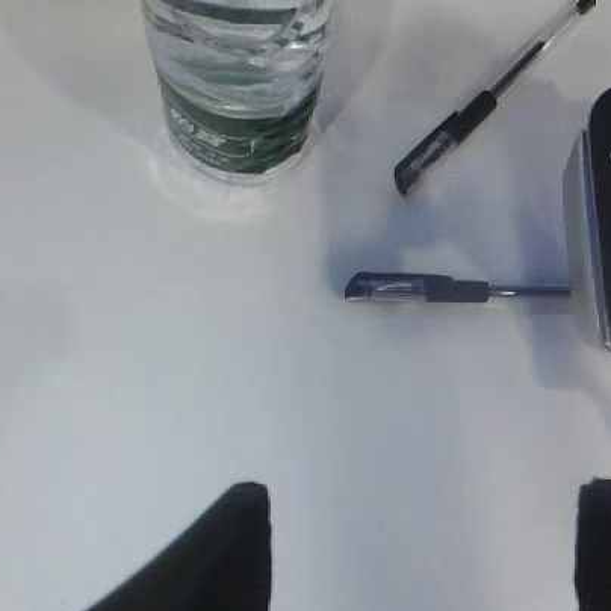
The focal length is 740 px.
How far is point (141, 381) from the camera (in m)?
0.32
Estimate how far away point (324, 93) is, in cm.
35.3
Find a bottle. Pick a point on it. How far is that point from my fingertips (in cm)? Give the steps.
Where the fingertips would meet: at (426, 534), depth ≈ 12.0 cm
Bottle: at (238, 83), depth ≈ 24.2 cm
Ahead = object depth - fingertip depth = 24.2 - 12.0 = 12.2 cm
Right of the fingertips ≈ -5.9 cm
Down from the fingertips ≈ -11.4 cm
Total distance = √(ahead² + right² + down²) = √(12.2² + (-5.9)² + (-11.4)²) = 17.7 cm
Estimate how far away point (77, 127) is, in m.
0.32
